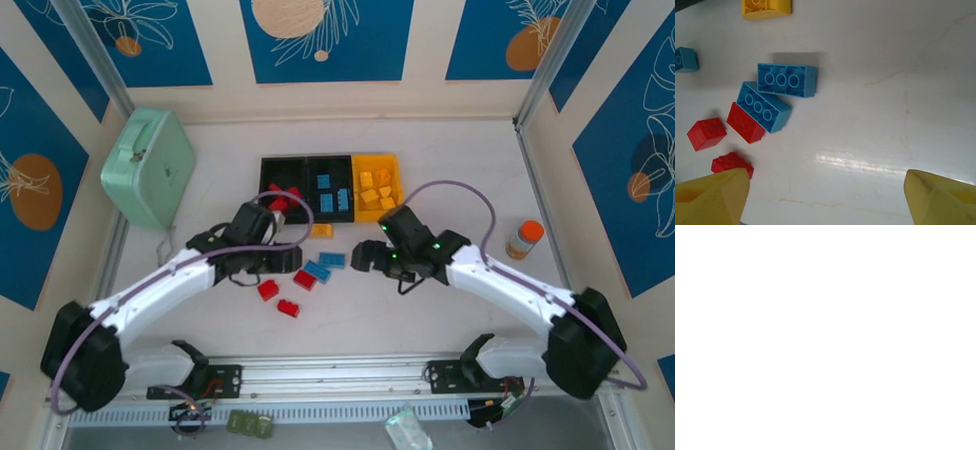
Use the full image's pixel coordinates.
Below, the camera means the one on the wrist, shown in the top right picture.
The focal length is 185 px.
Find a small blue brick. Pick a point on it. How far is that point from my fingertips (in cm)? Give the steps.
Where the fingertips would meet: at (827, 178), depth: about 9.4 cm
Small blue brick: at (685, 59), depth: about 27.0 cm
Ahead = object depth - fingertip depth = 27.0 - 9.4 = 17.6 cm
Right of the fingertips: about -20.6 cm
Down from the fingertips: about -11.2 cm
Total distance = sqrt(ahead^2 + right^2 + down^2) = sqrt(17.6^2 + (-20.6)^2 + (-11.2)^2) = 29.3 cm
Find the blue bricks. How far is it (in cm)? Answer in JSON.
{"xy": [788, 79], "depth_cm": 18.6}
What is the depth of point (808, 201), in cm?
22.7
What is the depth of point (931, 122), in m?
0.154
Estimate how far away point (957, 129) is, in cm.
14.6
